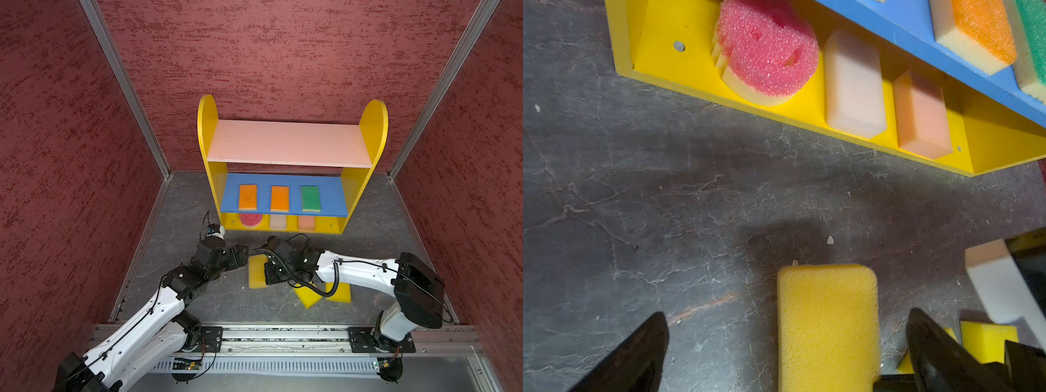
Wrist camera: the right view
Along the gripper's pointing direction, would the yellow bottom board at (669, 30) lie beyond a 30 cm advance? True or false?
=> False.
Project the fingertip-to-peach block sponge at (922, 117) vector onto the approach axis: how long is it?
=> 27.0 cm.
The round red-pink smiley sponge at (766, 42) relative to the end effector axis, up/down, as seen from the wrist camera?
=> Up by 8.6 cm.
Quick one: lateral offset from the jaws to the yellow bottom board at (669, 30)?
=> Left by 10.4 cm.
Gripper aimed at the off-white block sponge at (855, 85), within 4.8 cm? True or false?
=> False.
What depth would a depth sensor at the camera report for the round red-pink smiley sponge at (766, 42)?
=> 23.4 cm.
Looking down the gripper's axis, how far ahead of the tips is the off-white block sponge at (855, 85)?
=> 24.4 cm.
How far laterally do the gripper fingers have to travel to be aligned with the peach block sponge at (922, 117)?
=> Right by 18.1 cm.
